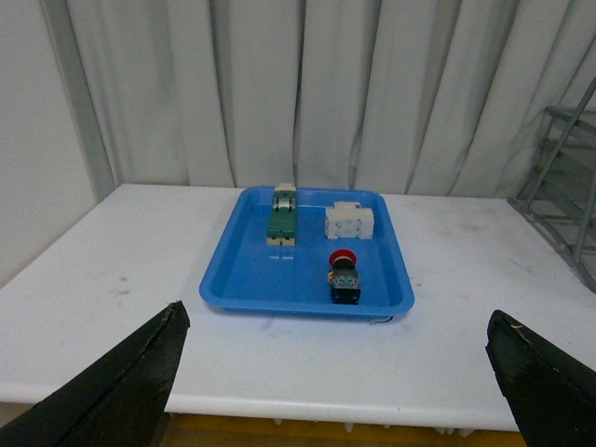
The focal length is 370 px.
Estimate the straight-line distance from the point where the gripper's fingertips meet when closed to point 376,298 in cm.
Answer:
40.4

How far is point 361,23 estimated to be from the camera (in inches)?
22.56

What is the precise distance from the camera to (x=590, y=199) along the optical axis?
0.506 metres

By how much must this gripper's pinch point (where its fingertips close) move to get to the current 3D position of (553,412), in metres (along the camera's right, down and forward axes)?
(0.044, 0.017, -0.025)

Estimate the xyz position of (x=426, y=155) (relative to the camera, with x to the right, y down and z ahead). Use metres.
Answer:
(0.241, -0.136, 0.693)

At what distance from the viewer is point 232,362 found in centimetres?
40.3

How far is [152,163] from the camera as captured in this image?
2.435 feet

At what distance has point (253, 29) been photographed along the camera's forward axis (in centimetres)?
58.8

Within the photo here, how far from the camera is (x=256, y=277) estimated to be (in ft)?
1.715

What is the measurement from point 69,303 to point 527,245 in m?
0.688

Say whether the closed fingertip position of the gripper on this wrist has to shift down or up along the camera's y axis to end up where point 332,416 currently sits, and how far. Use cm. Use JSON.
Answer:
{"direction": "down", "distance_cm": 16.0}

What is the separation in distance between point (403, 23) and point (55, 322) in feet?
2.099

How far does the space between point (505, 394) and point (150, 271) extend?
515 mm

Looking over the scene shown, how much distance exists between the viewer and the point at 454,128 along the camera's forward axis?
2.176 feet

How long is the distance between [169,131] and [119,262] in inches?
10.95

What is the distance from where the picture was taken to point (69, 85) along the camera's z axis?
1.983 ft

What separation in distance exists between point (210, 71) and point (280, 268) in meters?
0.357

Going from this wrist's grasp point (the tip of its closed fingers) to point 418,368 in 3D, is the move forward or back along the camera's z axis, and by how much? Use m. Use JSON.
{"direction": "forward", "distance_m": 0.299}

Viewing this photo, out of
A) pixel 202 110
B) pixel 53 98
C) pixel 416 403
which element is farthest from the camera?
pixel 202 110

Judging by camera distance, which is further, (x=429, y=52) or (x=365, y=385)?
(x=429, y=52)

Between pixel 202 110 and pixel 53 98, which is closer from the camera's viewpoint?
pixel 53 98

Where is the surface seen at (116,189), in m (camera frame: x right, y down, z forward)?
(-0.368, -0.080, 0.753)

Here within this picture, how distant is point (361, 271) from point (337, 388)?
195 millimetres

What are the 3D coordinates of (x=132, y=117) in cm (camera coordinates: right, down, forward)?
(-30.8, -20.7, 68.9)

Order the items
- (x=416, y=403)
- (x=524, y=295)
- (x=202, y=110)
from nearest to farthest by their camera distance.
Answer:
(x=416, y=403), (x=524, y=295), (x=202, y=110)

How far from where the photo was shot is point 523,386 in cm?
8.5
